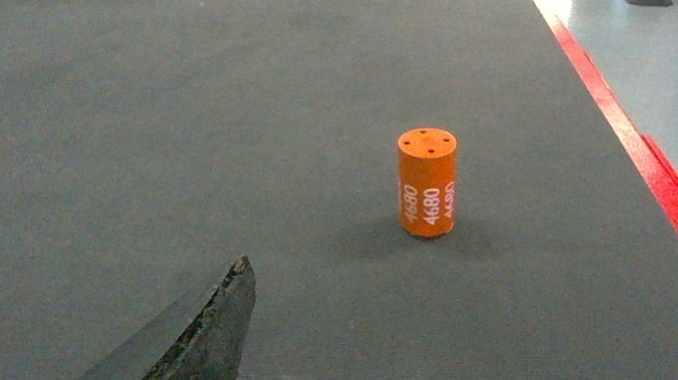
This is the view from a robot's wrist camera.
I'm curious how long the orange cap is. A ruler laid along the orange cap would read about 8.7 cm.
How far does the orange cap lie from the point of view of this shot? Measured from the camera, the orange cap is 40.0 cm away.
For a two-finger grasp, how wide is the orange cap? Side to side, the width of the orange cap is about 4.2 cm.
